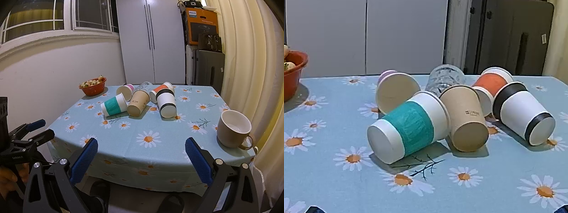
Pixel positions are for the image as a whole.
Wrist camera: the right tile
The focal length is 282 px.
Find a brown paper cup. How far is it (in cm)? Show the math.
Pixel: (464, 118)
Edge pixels: (449, 121), (483, 115)
Size in pixels = √((483 - 449)² + (121 - 115)²) = 35 px
True size ≈ 4.7 cm
Depth = focal length · true size / size in pixels = 282 · 4.7 / 35 = 37.9 cm
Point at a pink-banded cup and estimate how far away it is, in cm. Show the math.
Pixel: (396, 92)
Edge pixels: (375, 100), (410, 75)
Size in pixels = √((410 - 375)² + (100 - 75)²) = 43 px
True size ≈ 6.8 cm
Depth = focal length · true size / size in pixels = 282 · 6.8 / 43 = 44.6 cm
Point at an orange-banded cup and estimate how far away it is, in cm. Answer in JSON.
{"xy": [489, 84], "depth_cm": 47.8}
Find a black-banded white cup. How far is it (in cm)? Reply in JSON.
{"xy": [523, 111], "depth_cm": 40.9}
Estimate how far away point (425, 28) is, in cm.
168.9
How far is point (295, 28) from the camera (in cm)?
145.4
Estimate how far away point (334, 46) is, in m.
1.586
